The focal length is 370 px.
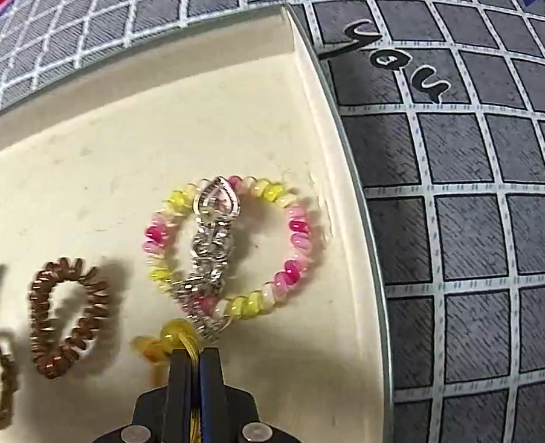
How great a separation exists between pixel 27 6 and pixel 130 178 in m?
0.27

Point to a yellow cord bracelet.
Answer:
[168,342]

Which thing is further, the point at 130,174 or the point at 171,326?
the point at 130,174

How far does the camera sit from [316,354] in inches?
5.68

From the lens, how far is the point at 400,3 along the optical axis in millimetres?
194

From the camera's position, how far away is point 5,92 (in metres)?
0.23

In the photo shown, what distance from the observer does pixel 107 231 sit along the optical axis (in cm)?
17.2

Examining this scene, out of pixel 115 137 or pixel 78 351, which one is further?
pixel 115 137

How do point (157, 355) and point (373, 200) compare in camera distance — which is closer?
point (157, 355)

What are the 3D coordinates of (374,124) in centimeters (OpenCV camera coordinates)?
(5.0, -4.7, 17.2)

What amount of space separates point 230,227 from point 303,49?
0.09 meters

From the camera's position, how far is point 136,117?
0.19 metres

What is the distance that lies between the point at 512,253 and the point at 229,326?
134 millimetres

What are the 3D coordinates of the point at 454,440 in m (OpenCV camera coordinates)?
(0.085, 0.088, 0.127)

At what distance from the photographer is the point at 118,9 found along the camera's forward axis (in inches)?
8.96

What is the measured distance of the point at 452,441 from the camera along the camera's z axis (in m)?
0.13

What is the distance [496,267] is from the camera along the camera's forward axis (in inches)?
5.75

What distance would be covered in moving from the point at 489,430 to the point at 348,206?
117 mm
